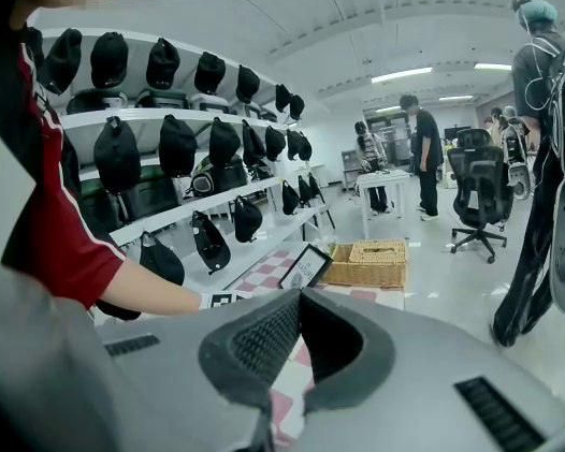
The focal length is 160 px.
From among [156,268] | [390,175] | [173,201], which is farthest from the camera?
[390,175]

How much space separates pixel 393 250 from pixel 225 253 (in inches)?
26.59

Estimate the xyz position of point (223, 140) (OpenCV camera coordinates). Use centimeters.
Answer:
(-27.4, -38.4, 66.4)

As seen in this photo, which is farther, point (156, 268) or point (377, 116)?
point (377, 116)

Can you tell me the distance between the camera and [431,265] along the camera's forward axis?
3.713 ft

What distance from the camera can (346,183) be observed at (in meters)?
4.582

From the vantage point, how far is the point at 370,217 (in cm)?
249.8

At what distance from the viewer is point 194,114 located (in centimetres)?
60.7

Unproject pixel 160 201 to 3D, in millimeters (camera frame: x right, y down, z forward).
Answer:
(-592, -107, 692)

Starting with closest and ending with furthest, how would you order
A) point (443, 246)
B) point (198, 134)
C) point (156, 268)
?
point (156, 268), point (198, 134), point (443, 246)

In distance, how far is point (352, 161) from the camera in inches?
168.25

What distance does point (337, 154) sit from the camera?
169.03 inches

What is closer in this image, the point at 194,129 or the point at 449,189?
the point at 194,129

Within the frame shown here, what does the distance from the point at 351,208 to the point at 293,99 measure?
8.213ft

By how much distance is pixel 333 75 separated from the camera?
242.8 centimetres

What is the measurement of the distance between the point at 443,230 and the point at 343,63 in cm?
327.0

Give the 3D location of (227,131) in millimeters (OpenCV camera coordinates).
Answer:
(-266, -431, 667)

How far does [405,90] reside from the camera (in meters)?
2.883

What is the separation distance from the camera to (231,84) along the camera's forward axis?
0.941 m

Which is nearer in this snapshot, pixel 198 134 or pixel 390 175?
pixel 198 134

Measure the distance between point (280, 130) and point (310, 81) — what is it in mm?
2761

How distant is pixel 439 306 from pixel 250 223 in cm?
139.4

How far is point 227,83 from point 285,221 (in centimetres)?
122.1
